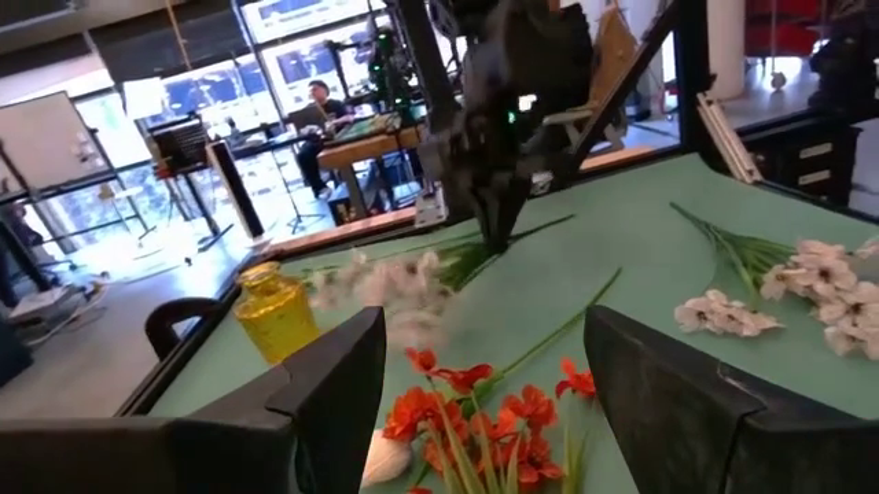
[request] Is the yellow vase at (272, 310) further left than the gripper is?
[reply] yes
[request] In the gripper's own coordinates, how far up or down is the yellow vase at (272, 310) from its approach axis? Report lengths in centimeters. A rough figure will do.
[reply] 15 cm down
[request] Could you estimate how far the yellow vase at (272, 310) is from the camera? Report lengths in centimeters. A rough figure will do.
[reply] 43 cm
